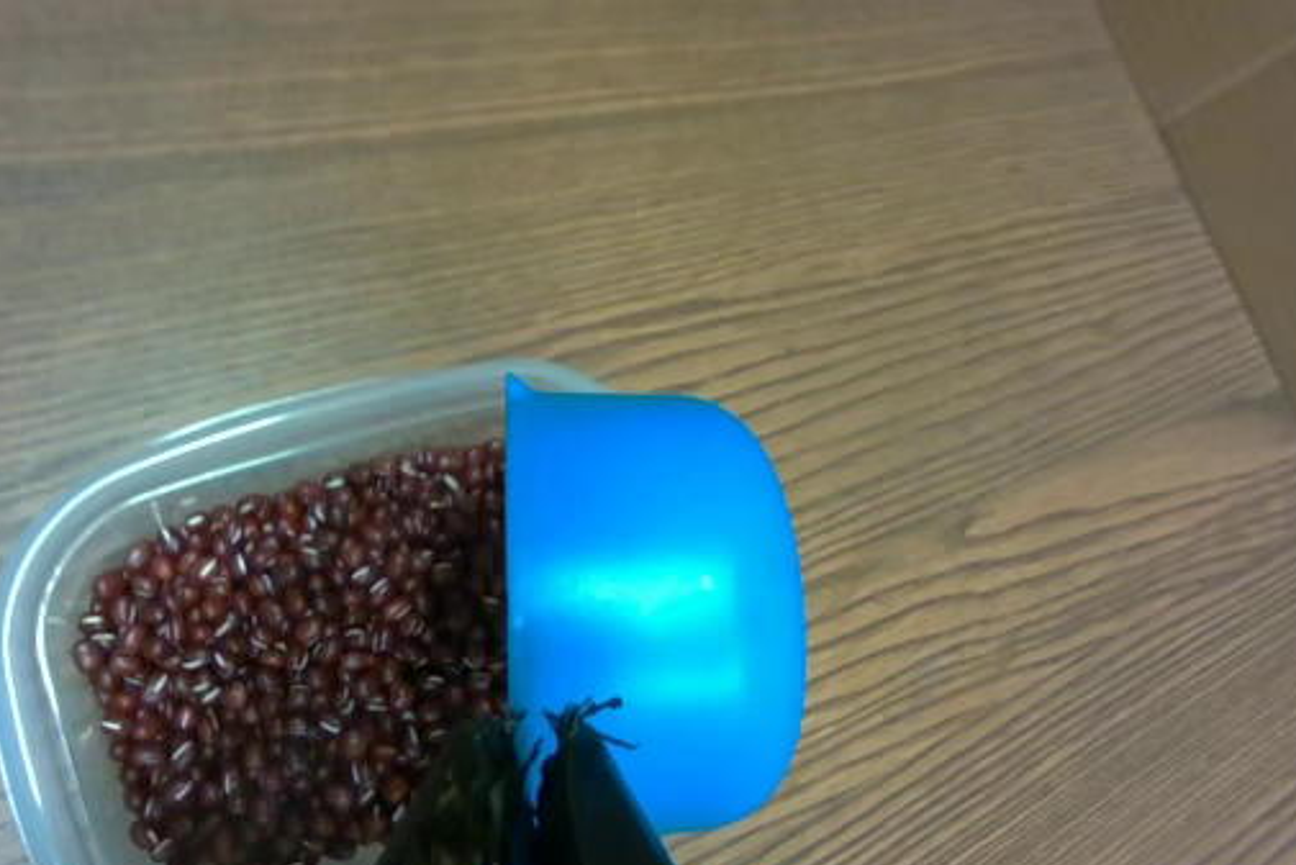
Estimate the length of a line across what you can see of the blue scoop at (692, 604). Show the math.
Physical size ≈ 4.2 cm
Endpoints: (509, 604), (801, 604)
Size in pixels = 801 - 509 = 292 px
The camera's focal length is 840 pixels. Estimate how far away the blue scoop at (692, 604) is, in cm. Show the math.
Distance = focal length × physical size / size in pixels = 840 × 4.2 / 292 = 12.1 cm
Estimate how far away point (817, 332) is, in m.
0.339
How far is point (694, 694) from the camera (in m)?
0.112
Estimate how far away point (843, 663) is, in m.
0.305
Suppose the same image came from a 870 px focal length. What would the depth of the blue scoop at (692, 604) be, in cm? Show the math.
Distance = focal length × physical size / size in pixels = 870 × 4.2 / 292 = 12.5 cm
